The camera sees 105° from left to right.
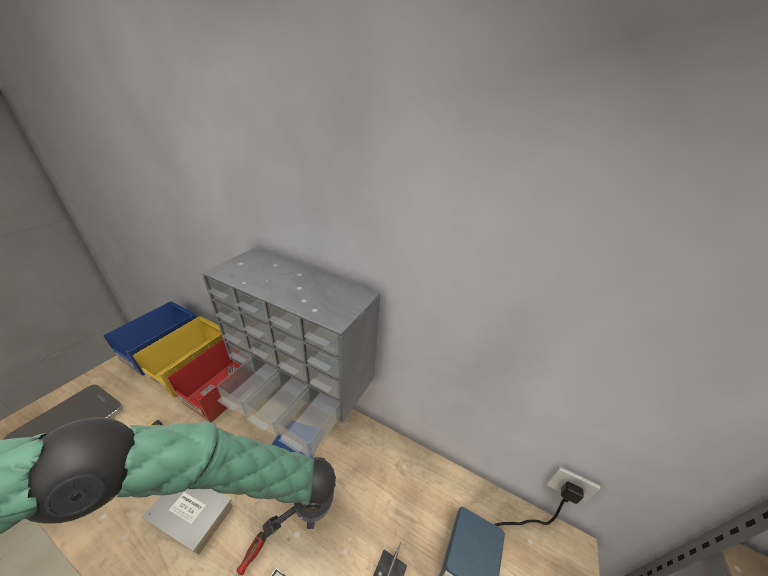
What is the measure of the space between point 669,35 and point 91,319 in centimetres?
225.2

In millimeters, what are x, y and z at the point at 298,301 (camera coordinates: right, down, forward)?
(-184, 29, 635)

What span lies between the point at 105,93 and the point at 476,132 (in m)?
1.017

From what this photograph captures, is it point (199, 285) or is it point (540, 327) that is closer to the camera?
point (540, 327)

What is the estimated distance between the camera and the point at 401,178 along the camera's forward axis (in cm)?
53.1

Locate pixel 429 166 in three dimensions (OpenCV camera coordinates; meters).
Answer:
(0.077, -0.205, 0.498)

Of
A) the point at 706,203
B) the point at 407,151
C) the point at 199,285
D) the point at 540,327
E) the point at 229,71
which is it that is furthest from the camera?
the point at 199,285

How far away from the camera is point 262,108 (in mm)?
597

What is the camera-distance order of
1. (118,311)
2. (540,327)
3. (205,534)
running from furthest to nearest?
(118,311), (205,534), (540,327)

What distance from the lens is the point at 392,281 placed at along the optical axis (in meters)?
0.653

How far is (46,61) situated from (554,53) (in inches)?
53.20

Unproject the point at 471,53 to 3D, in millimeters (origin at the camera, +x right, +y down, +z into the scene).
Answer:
(119, -318, 400)

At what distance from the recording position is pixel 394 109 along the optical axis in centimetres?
48.0

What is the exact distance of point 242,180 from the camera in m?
0.721

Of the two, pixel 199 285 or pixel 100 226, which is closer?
pixel 199 285

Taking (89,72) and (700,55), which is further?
(89,72)

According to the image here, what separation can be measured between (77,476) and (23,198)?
1587mm

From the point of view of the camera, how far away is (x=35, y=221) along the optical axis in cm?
125.9

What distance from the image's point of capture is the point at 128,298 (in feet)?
4.971

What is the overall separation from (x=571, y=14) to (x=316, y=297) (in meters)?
0.586

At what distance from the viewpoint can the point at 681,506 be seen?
22.99 inches

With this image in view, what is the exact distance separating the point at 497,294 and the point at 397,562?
2.119 ft

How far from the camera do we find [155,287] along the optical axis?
1.285 m
